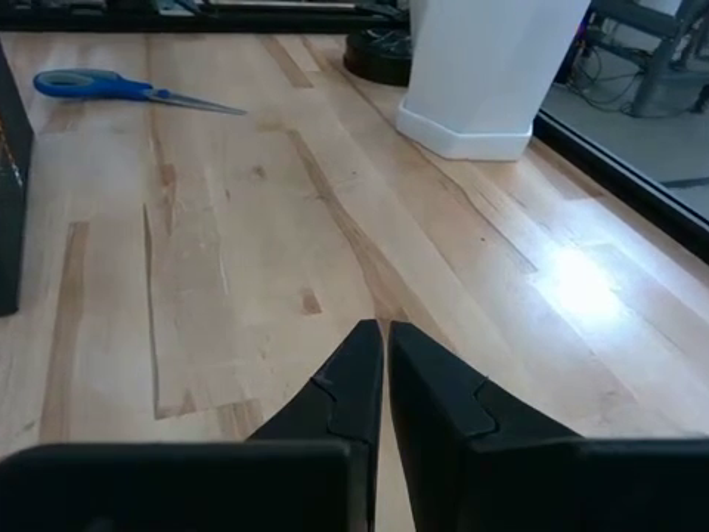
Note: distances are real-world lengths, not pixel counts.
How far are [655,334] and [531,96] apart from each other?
213mm

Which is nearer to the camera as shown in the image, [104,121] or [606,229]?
[606,229]

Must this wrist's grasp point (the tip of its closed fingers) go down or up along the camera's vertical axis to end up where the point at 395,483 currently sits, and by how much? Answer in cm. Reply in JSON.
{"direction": "down", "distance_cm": 6.7}

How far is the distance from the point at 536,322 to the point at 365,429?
8.95 inches

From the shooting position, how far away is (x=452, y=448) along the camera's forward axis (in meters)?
0.062

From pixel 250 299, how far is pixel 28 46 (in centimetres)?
48.4

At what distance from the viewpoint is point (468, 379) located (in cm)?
7.6

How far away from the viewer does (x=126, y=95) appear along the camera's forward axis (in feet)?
1.436

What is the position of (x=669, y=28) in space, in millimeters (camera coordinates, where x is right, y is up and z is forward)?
(1704, 1281, 2581)

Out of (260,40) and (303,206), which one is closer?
(303,206)

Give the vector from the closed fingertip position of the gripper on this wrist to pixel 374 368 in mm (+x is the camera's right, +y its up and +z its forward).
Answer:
(-6, 1, -29)

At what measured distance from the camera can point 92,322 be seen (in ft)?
0.764

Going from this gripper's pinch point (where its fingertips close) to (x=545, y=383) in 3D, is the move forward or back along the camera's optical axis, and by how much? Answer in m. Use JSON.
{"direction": "forward", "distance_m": 0.123}

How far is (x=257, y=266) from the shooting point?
27.7 centimetres

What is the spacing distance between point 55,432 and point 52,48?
20.02 inches

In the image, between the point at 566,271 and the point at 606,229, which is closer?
the point at 566,271

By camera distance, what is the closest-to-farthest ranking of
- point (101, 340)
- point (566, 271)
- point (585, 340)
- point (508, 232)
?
point (101, 340)
point (585, 340)
point (566, 271)
point (508, 232)

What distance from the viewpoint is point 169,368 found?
8.56 inches

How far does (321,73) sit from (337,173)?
0.229 m

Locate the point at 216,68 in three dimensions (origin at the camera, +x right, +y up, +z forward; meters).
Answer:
(-0.152, 0.217, 0.524)

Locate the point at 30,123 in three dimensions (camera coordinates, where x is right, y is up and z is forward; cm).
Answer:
(-26.3, 11.6, 38.2)

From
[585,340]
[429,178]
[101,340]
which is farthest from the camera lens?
[429,178]

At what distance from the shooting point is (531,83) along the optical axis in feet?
1.233

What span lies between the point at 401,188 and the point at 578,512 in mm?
336

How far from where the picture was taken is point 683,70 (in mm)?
2899

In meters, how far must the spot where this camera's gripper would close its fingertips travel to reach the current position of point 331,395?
0.042

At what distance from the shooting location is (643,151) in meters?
2.241
